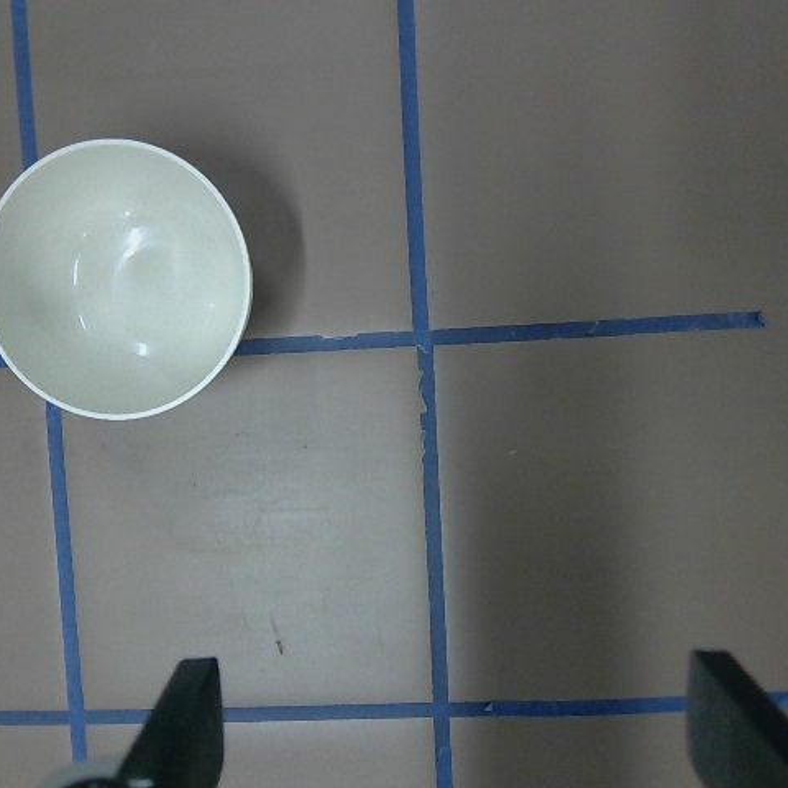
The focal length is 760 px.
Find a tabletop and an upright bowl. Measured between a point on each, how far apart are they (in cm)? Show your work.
Tabletop: at (618, 494), depth ≈ 47.1 cm
Upright bowl: at (115, 279), depth ≈ 47.3 cm
Gap across the image ≈ 34.0 cm
Depth gap = 47.3 - 47.1 = 0.2 cm
Straight-line distance = sqrt(gap across the image^2 + depth gap^2) = sqrt(34.0^2 + 0.2^2) = 34.0 cm
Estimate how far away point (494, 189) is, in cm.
45.9
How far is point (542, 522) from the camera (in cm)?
47.5
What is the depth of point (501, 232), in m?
0.461
